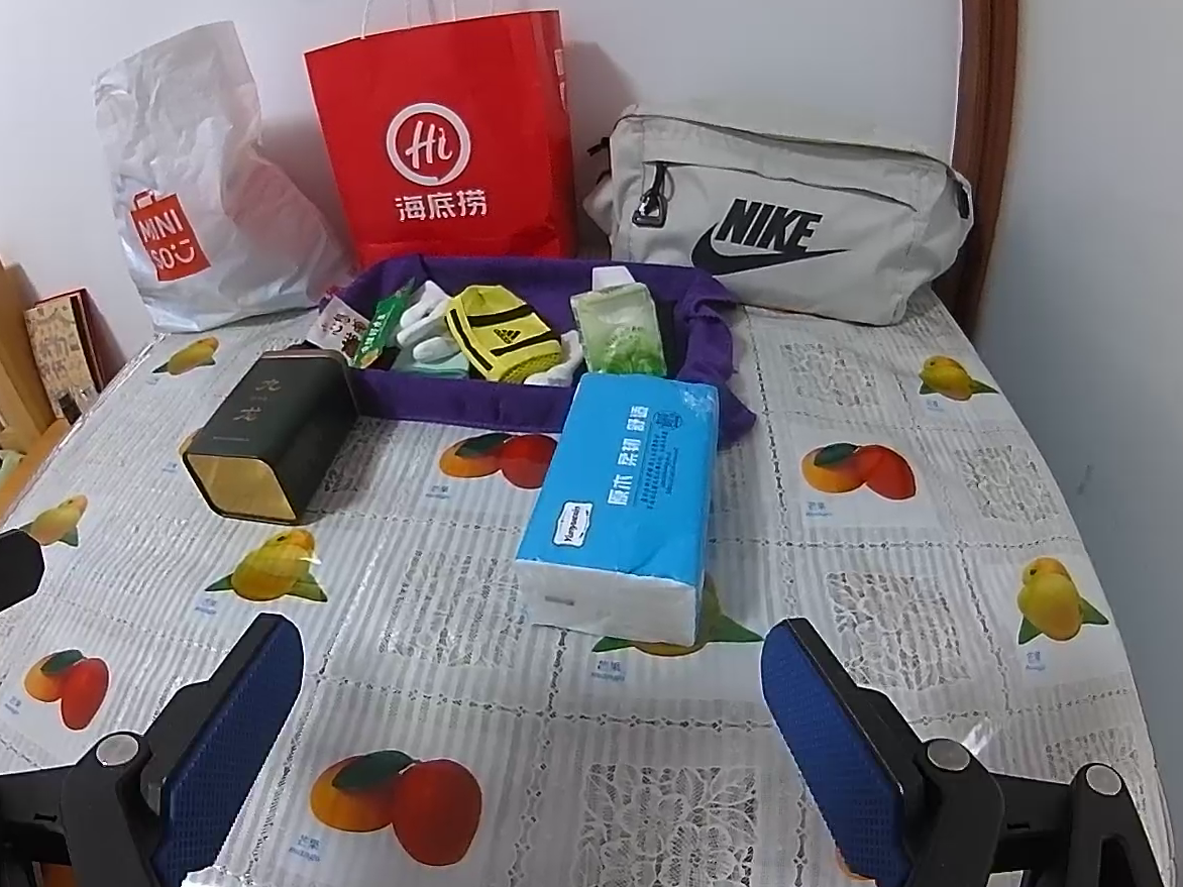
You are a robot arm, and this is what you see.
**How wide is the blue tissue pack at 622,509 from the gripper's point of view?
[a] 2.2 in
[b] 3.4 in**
[b] 3.4 in

